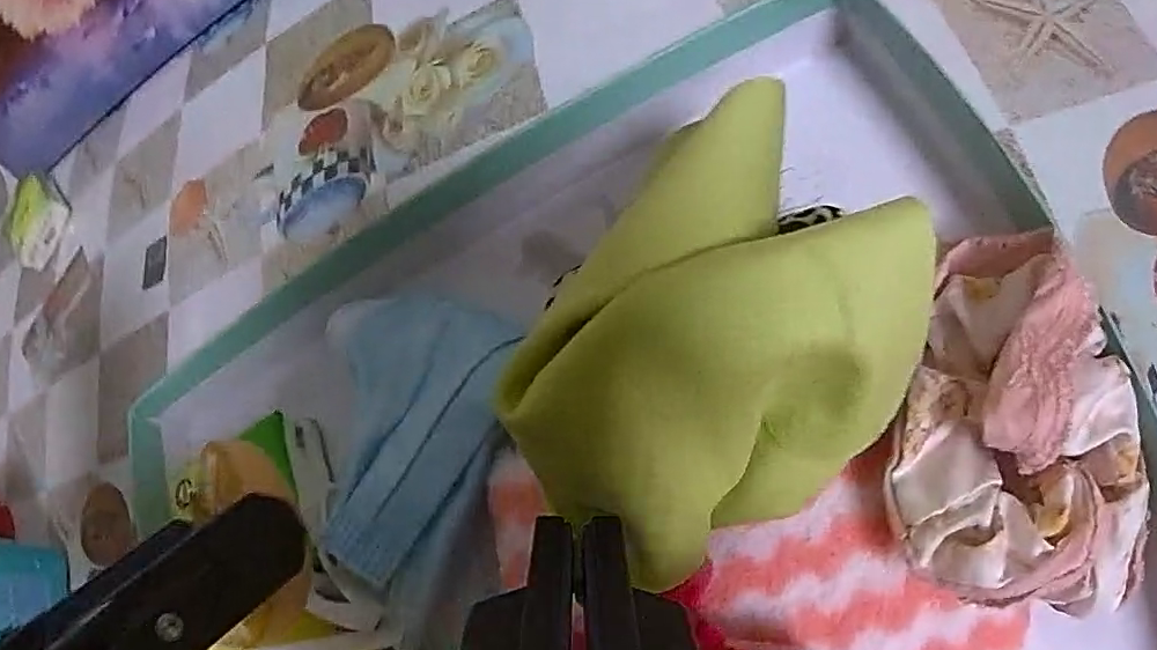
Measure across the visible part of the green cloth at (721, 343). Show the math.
Actual size ≈ 6.5 cm
Edge pixels: (600, 240), (853, 456)
Apparent size = √((853 - 600)² + (456 - 240)²) = 333 px
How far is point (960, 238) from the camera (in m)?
0.163
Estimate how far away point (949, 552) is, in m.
0.119
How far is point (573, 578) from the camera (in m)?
0.107
